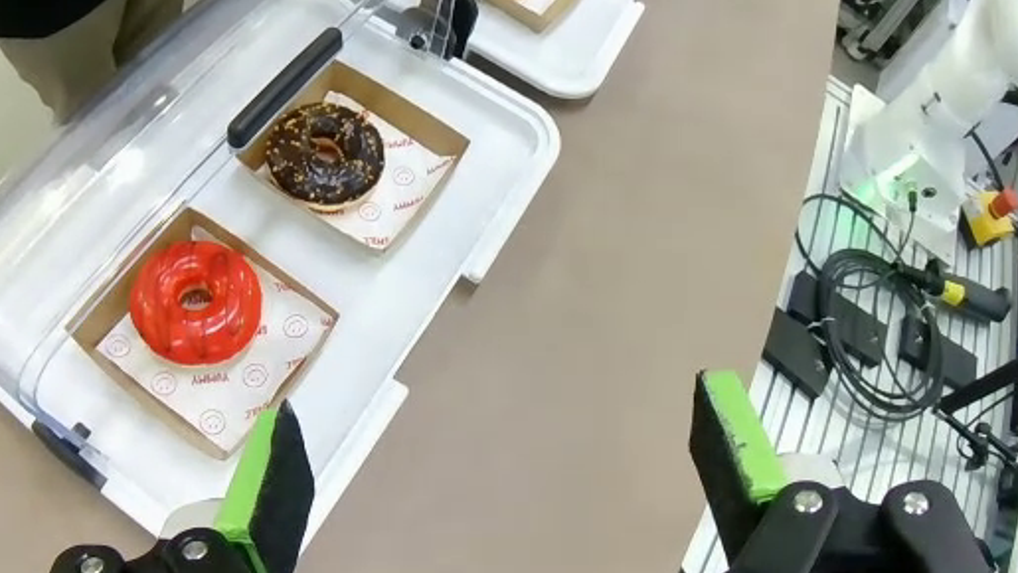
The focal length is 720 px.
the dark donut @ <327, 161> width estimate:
9 centimeters
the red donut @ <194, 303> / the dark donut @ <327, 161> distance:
15 centimeters
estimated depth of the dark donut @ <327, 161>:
55 centimeters
